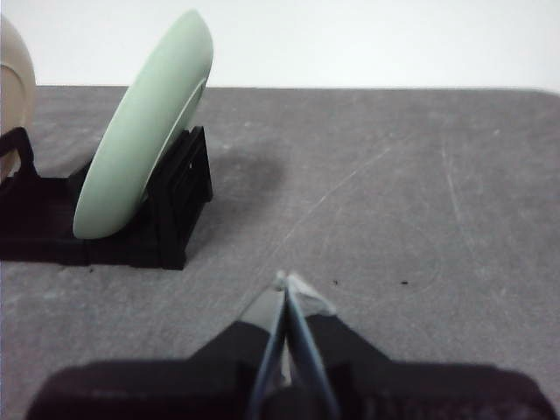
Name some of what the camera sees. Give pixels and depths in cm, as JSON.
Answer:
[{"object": "sage-green plate", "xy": [144, 122], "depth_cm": 23.7}]

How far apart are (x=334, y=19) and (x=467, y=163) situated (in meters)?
0.366

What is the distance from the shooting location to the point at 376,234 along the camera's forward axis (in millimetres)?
359

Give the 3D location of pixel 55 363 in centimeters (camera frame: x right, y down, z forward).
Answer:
(-14.5, 9.7, 24.8)

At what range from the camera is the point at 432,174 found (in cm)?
45.1

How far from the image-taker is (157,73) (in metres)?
0.237

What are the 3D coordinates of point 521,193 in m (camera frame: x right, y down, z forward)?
(0.244, -0.016, 0.413)

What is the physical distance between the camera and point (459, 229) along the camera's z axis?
36.2cm

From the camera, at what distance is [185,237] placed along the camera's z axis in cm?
34.5

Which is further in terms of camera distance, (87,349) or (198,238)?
(198,238)

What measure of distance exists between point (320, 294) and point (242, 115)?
0.400 meters

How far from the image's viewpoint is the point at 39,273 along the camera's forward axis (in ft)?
1.046

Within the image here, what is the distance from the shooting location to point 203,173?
1.292ft

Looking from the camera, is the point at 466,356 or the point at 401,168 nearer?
the point at 466,356

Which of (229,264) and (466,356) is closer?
(466,356)

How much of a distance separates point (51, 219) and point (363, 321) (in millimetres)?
304

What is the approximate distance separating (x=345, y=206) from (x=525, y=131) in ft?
1.081

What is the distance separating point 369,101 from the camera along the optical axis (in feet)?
2.208
